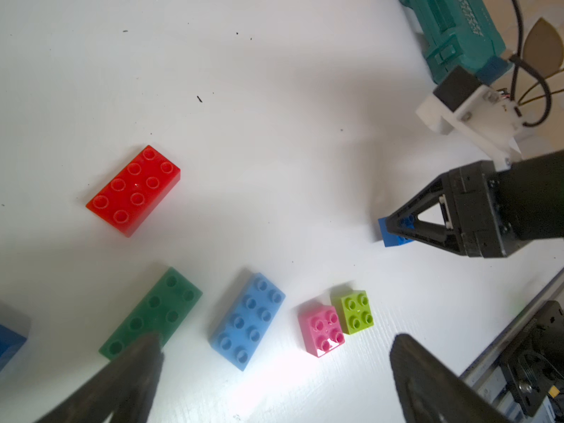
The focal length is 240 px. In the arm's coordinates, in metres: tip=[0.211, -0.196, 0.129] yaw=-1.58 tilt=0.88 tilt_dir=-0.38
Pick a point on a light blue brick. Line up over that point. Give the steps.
Light blue brick: pixel (248, 320)
Spot straight below the gripper: (223, 324)
Error right in the image ≈ 0.020 m
Error up in the image ≈ 0.003 m
Image right, in the arm's axes = (cos(yaw), sin(yaw)) = (cos(-1.58), sin(-1.58)) = (-0.009, -1.000)
Image up, in the arm's axes = (-sin(yaw), cos(yaw)) = (1.000, -0.009)
Move = error right * image right + error up * image up = 0.020 * (-0.009, -1.000) + 0.003 * (1.000, -0.009) = (0.003, -0.020) m
New position = tip + move = (0.211, -0.196) + (0.003, -0.020) = (0.214, -0.216) m
Length of the move = sqrt(0.003^2 + (-0.020)^2) = 0.02022 m
Lined up before moving (within 0.02 m)? 0.02022 >= 0.02, so no
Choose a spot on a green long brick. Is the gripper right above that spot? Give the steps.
Green long brick: pixel (152, 312)
Spot straight below the gripper: (223, 324)
Error right in the image ≈ -0.050 m
Error up in the image ≈ 0.010 m
Image right, in the arm's axes = (cos(yaw), sin(yaw)) = (cos(-1.58), sin(-1.58)) = (-0.009, -1.000)
Image up, in the arm's axes = (-sin(yaw), cos(yaw)) = (1.000, -0.009)
Move = error right * image right + error up * image up = -0.050 * (-0.009, -1.000) + 0.010 * (1.000, -0.009) = (0.010, 0.050) m
New position = tip + move = (0.211, -0.196) + (0.010, 0.050) = (0.221, -0.146) m
Length of the move = sqrt(0.010^2 + 0.050^2) = 0.051 m
Lined up (within 0.02 m)? 0.051 >= 0.02, so no
